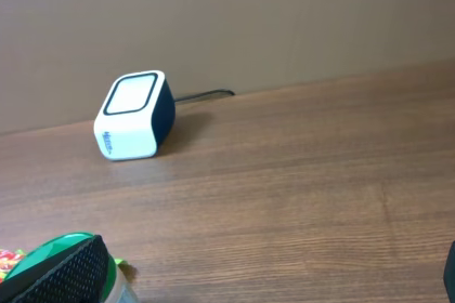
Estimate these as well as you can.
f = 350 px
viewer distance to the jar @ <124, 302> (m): 0.227
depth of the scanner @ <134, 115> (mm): 483
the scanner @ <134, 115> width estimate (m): 0.114
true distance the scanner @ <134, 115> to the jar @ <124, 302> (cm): 30.3
